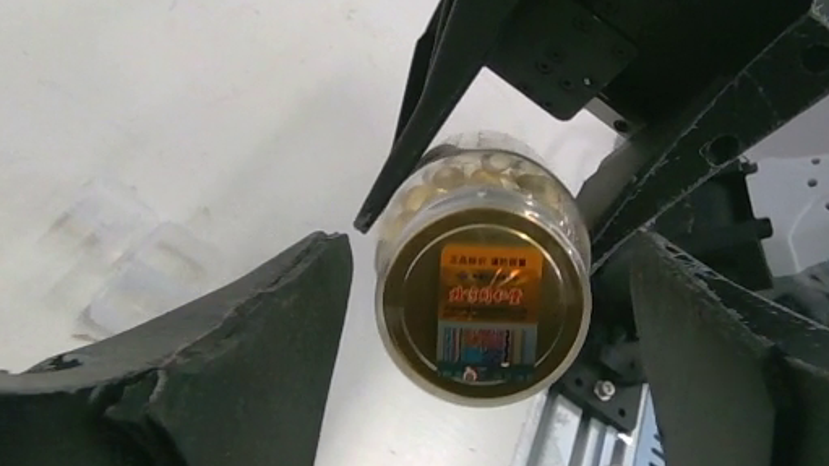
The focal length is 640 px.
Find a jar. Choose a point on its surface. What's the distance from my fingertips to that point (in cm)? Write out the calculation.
Where the fingertips would meet: at (487, 246), depth ≈ 14.9 cm
Jar: at (484, 247), depth ≈ 11.4 cm
Ahead = object depth − fingertip depth = 11.4 − 14.9 = -3.5 cm
Right of the fingertips ≈ -0.1 cm
Down from the fingertips ≈ -0.4 cm
Straight-line distance = √(ahead² + right² + down²) = √((-3.5)² + (-0.1)² + (-0.4)²) = 3.5 cm
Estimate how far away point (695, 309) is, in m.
0.100
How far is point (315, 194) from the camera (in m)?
0.410
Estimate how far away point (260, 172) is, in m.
0.396
